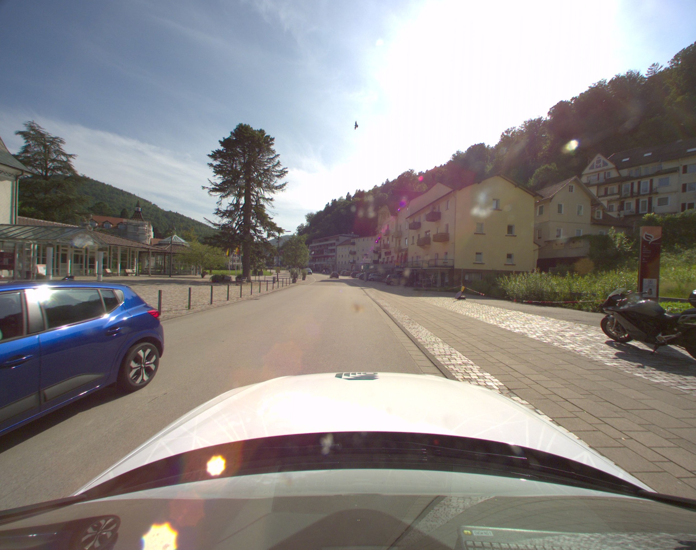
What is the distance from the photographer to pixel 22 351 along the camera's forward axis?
2.30 metres

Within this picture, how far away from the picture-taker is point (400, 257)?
177 ft

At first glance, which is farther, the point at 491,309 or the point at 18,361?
the point at 491,309

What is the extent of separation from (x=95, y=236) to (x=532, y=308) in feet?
87.7

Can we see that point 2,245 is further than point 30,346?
Yes

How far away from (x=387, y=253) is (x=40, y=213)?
57.9 m

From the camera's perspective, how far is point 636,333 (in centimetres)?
516

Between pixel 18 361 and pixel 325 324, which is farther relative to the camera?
pixel 325 324

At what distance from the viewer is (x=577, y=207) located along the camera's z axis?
3822cm

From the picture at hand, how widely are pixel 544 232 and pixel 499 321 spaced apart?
3900 centimetres

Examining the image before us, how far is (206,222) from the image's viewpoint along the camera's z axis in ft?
85.3

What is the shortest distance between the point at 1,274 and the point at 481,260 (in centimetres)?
4390

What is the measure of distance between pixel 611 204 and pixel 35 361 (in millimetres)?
68623

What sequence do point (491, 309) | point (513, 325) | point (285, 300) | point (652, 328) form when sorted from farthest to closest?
point (285, 300), point (491, 309), point (513, 325), point (652, 328)

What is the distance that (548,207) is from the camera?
38.0m

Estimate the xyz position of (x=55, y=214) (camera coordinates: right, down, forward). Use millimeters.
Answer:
(-40416, -7960, 35419)

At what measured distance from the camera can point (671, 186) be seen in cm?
4184

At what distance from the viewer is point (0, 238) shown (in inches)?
611

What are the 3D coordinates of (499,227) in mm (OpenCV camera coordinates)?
(18783, -5877, 33367)

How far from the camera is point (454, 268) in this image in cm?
3253

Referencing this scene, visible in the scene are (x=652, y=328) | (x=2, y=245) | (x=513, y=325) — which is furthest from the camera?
(x=2, y=245)

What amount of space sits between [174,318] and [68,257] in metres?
29.2

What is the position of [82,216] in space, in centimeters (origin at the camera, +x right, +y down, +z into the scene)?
(-4285, -892, 4126)
